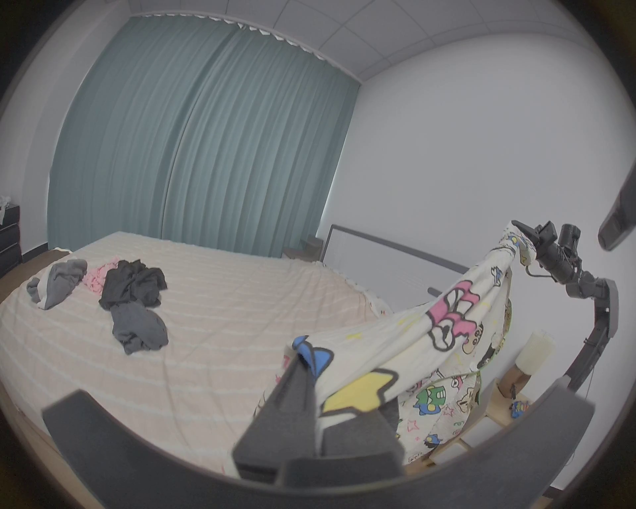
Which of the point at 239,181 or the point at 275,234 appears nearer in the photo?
the point at 239,181

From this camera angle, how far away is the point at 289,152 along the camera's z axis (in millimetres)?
1666

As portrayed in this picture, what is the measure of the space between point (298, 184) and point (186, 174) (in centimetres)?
116.6

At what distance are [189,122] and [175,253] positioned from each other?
1.237 metres

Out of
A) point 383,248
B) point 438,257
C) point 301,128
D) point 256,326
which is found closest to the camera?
point 256,326

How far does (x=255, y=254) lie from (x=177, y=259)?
980mm

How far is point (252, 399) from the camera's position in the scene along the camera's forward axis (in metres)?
0.325

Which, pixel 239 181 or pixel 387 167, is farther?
pixel 239 181

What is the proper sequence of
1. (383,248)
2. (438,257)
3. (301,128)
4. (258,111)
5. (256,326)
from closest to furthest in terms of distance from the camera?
(256,326) → (438,257) → (383,248) → (258,111) → (301,128)

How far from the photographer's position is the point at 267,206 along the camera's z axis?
1763mm

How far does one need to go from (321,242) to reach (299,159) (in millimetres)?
958

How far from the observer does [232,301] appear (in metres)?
0.720

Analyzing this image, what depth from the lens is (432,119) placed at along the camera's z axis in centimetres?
91.1

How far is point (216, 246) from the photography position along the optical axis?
161.9 centimetres

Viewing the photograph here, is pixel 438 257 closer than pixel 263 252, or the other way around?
pixel 438 257

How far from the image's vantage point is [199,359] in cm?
37.7

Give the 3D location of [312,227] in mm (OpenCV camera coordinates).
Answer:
(-63, -325, 2090)

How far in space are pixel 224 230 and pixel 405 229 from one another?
5.390 ft

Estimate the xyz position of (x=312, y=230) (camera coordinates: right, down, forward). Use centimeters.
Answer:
(-5.5, -29.4, 210.6)

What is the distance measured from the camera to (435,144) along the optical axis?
0.907 m

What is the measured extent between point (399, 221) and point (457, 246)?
44.6 centimetres

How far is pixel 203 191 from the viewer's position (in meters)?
1.400

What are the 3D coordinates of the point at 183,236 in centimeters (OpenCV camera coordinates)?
(-133.5, -18.0, 142.6)
